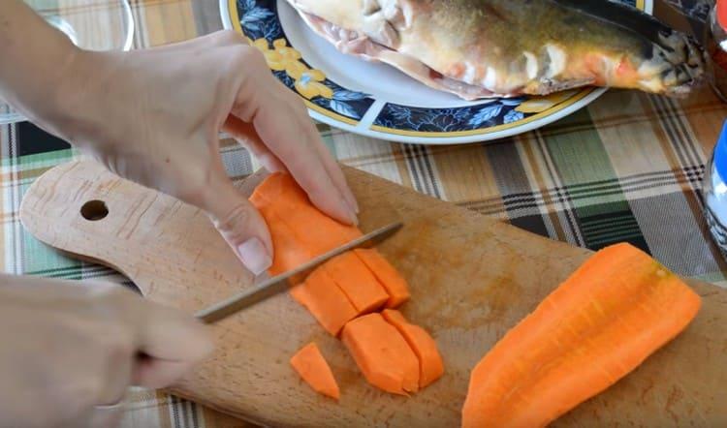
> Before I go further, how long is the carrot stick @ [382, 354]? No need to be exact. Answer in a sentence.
The real-world length of the carrot stick @ [382, 354] comes to approximately 5 cm.
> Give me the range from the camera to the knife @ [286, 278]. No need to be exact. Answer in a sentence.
Relative to the camera, the knife @ [286, 278] sits at a depth of 69 cm.
